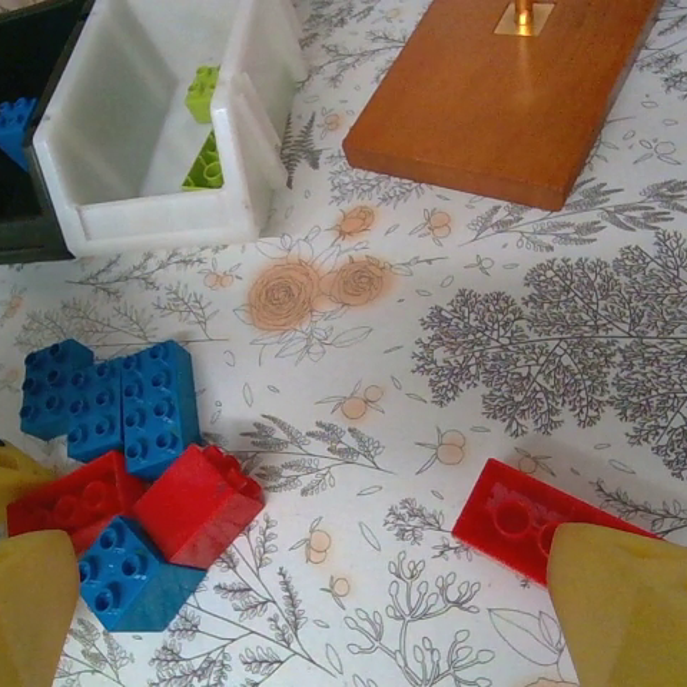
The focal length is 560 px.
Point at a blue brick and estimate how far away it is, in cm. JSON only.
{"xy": [135, 593], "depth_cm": 21.4}
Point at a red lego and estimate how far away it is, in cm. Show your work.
Position in the image: (513, 514)
Opposite edges: (531, 578), (571, 495)
Apparent size = sqrt((571 - 531)^2 + (578 - 495)^2) = 92 px
Physical size ≈ 3.1 cm
Depth = focal length * physical size / apparent size = 560 * 3.1 / 92 = 18.9 cm
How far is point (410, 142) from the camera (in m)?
0.29
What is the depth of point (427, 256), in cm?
27.9
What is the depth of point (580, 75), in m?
0.27
